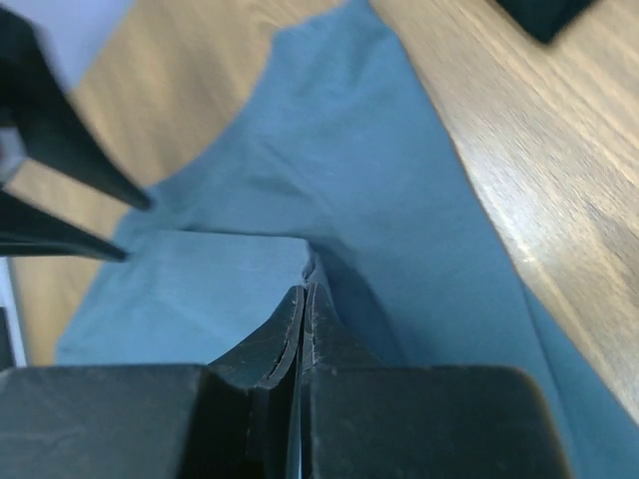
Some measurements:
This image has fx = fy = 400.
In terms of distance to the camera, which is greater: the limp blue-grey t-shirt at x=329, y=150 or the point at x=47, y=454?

The farther one is the limp blue-grey t-shirt at x=329, y=150.

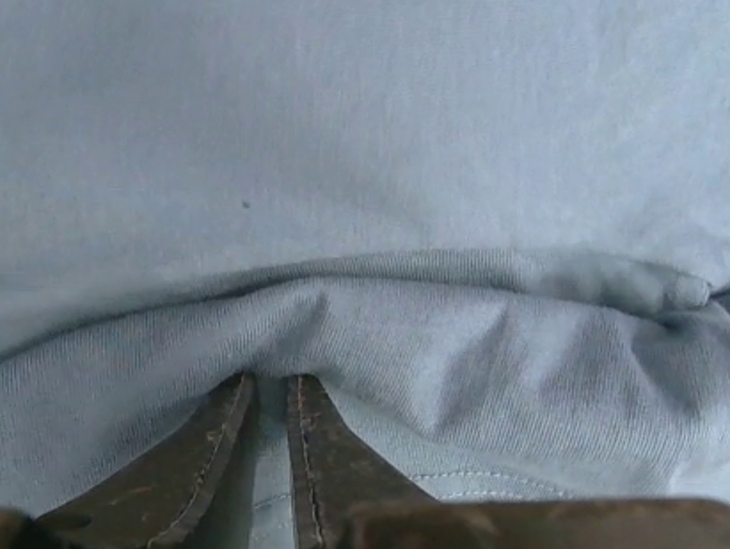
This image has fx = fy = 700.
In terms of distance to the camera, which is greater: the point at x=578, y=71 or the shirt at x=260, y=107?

The farther one is the point at x=578, y=71.

